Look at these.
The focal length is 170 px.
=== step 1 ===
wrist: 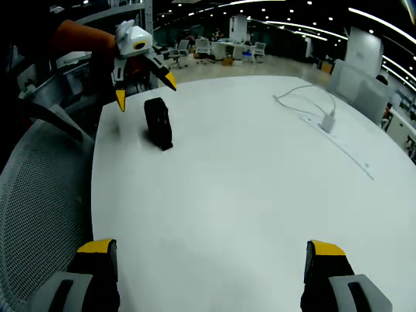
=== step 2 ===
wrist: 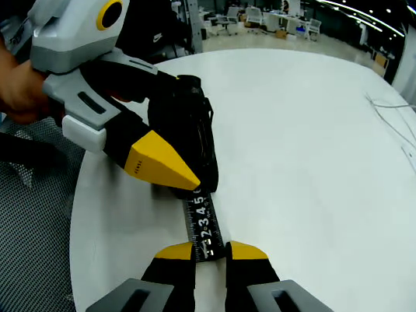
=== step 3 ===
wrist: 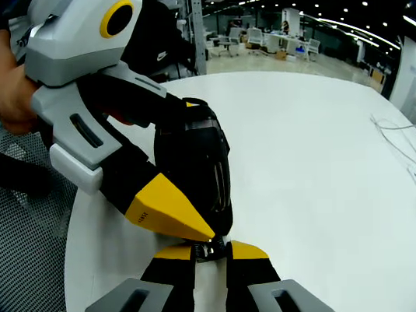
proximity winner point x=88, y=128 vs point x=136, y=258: point x=88, y=128
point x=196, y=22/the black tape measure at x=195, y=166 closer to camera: the black tape measure at x=195, y=166
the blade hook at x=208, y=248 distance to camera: 11.1 centimetres
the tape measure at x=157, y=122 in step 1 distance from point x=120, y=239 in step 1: 22.1 centimetres
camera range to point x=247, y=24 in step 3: 328.4 centimetres
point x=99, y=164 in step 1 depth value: 28.5 centimetres
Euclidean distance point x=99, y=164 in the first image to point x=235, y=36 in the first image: 494.1 centimetres
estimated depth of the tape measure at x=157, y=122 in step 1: 31.0 centimetres
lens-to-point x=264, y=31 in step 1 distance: 396.1 centimetres
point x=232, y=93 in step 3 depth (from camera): 30.7 centimetres
